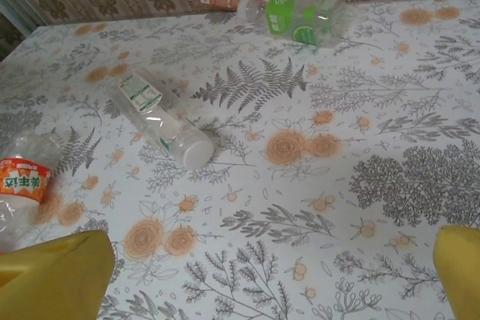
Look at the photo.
Question: left or right of the jaws: the bottle at pixel (139,95)
Answer: Left.

